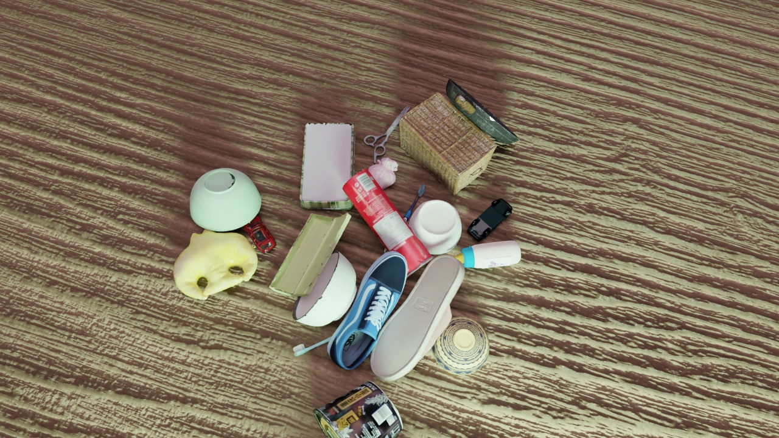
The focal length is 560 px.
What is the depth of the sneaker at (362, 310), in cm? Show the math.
Opposite edges: (400, 254), (340, 367)
Physical size across the view: about 24.1 cm
Size in pixels = sqrt((400 - 340)^2 + (367 - 254)^2) = 128 px
Distance from the camera = focal length * physical size / size in pixels = 560 * 24.1 / 128 = 105.4 cm
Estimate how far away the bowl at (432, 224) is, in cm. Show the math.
Opposite edges: (421, 203), (455, 246)
Physical size across the view: about 11.5 cm
Size in pixels = sqrt((455 - 421)^2 + (246 - 203)^2) = 55 px
Distance from the camera = focal length * physical size / size in pixels = 560 * 11.5 / 55 = 117.1 cm
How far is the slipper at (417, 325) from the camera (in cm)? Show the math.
Opposite edges: (460, 261), (377, 377)
Physical size across the view: about 27.3 cm
Size in pixels = sqrt((460 - 377)^2 + (377 - 261)^2) = 143 px
Distance from the camera = focal length * physical size / size in pixels = 560 * 27.3 / 143 = 106.9 cm
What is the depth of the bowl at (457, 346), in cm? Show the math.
Opposite edges: (479, 324), (445, 370)
Physical size across the view: about 11.1 cm
Size in pixels = sqrt((479 - 445)^2 + (370 - 324)^2) = 57 px
Distance from the camera = focal length * physical size / size in pixels = 560 * 11.1 / 57 = 109.1 cm
